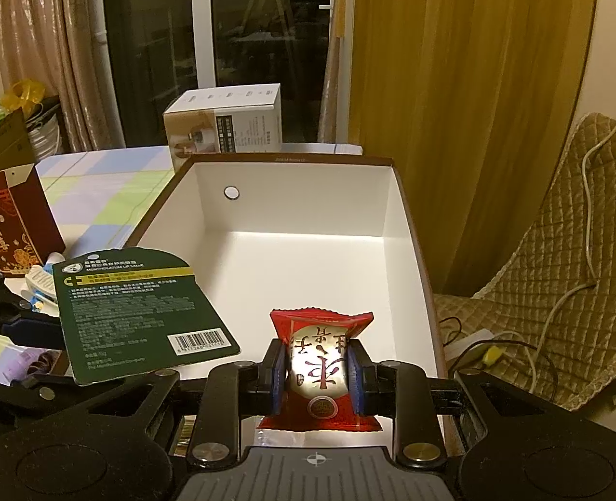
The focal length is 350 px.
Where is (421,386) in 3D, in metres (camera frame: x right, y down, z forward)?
(0.029, 0.034, 0.083)

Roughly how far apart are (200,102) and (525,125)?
0.657 metres

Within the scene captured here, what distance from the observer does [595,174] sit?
492 mm

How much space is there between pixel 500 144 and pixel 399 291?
0.547 metres

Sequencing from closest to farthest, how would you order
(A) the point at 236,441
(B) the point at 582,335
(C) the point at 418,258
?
(A) the point at 236,441, (C) the point at 418,258, (B) the point at 582,335

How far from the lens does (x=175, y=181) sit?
382 millimetres

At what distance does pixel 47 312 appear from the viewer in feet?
1.175

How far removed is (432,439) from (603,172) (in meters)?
0.671

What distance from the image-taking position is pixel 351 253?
454 mm

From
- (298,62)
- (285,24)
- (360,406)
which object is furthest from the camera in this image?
(298,62)

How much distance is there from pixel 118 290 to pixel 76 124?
5.822ft

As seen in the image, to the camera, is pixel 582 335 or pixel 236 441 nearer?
pixel 236 441

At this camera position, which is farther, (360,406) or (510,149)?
(510,149)

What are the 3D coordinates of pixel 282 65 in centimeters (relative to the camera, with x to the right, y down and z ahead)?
(-13.6, -96.9, 171.6)

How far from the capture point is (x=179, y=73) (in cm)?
168.9

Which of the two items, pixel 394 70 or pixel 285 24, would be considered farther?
pixel 285 24

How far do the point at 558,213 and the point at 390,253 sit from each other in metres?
0.454

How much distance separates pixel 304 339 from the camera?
141 millimetres

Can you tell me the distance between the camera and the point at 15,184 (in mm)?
345

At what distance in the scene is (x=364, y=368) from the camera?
110mm

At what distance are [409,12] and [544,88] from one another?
1.082 feet

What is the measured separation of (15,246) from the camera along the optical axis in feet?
1.259

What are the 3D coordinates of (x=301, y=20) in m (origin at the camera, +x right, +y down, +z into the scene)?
(-0.038, -1.159, 1.549)
